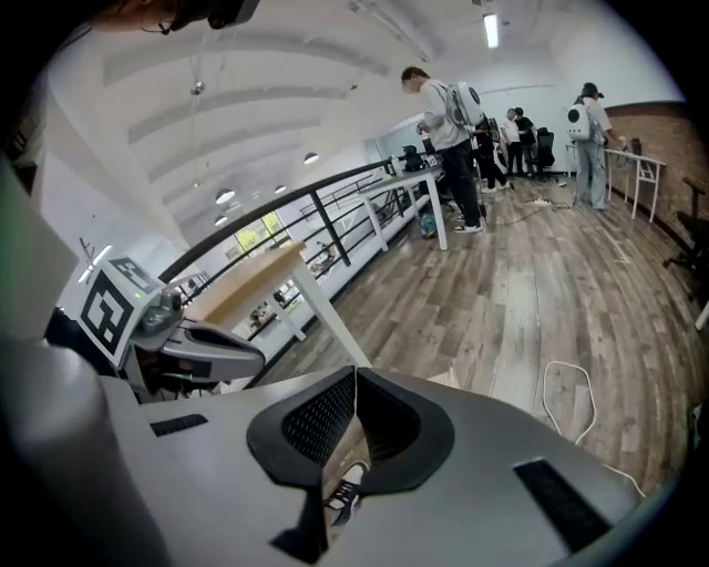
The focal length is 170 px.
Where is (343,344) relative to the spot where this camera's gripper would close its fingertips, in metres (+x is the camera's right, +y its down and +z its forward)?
(-0.043, 0.184, 0.514)

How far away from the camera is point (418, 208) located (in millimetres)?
2647

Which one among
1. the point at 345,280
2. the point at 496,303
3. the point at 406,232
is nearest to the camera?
the point at 496,303

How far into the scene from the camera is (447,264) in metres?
1.315

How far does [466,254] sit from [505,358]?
989mm

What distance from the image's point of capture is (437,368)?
70.9 cm

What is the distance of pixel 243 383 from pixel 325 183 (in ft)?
6.002

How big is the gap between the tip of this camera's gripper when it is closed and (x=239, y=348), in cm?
14.1

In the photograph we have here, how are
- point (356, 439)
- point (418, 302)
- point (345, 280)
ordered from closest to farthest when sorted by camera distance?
point (356, 439), point (418, 302), point (345, 280)

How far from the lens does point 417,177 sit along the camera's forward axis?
119.9cm

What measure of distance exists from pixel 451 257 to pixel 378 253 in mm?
837

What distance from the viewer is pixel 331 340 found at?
1.146 meters

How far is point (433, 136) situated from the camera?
1.163 meters

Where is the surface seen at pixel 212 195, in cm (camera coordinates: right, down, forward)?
(-454.0, -277.9, 386.4)

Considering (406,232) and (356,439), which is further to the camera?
(406,232)

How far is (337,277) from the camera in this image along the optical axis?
169.0 cm

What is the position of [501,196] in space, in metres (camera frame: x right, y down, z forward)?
(2.414, -1.464, 2.068)

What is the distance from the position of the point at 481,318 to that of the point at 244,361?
1.054m

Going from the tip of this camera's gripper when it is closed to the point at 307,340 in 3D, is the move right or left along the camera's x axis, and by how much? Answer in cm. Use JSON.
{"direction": "left", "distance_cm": 38.2}

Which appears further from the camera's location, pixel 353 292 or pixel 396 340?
pixel 353 292

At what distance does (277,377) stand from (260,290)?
3.235ft

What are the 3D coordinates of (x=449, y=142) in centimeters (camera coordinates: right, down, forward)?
(82.1, -126.3, 109.9)

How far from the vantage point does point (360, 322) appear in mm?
1177

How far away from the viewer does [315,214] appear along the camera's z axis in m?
1.431

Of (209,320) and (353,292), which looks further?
(353,292)

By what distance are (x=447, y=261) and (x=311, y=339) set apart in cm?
129.7

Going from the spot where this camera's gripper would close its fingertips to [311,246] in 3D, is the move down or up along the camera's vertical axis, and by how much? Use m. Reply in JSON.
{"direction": "up", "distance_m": 0.413}
